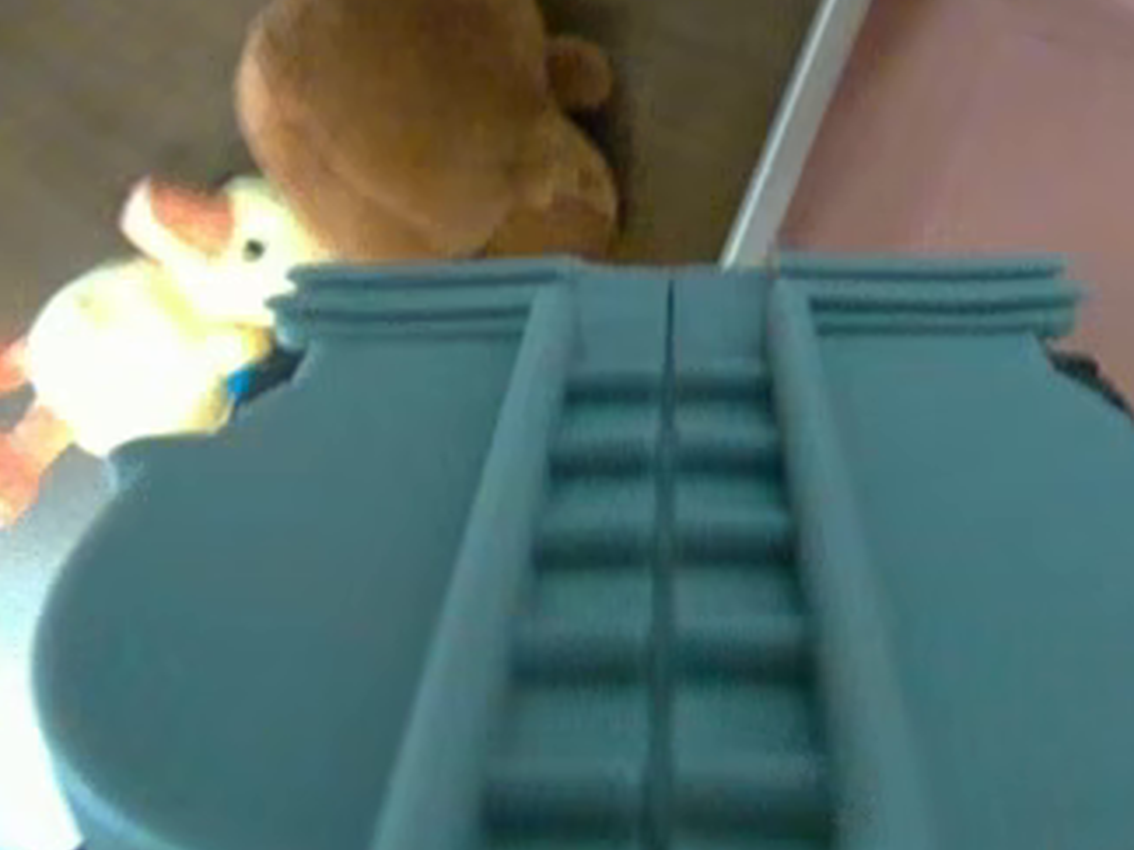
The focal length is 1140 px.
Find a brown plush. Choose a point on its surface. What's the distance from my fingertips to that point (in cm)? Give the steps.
Where the fingertips would meet: pixel (642, 762), depth ≈ 9.5 cm
Brown plush: pixel (411, 85), depth ≈ 29.4 cm
Forward = object depth - fingertip depth = 29.4 - 9.5 = 19.9 cm
Right of the fingertips ≈ -6.0 cm
Down from the fingertips ≈ -10.2 cm
Total distance = √(forward² + right² + down²) = √(19.9² + (-6.0)² + (-10.2)²) = 23.2 cm
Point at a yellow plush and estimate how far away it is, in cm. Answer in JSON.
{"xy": [131, 351], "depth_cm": 37.0}
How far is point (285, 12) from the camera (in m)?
0.299
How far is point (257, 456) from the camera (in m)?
0.074
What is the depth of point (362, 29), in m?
0.294
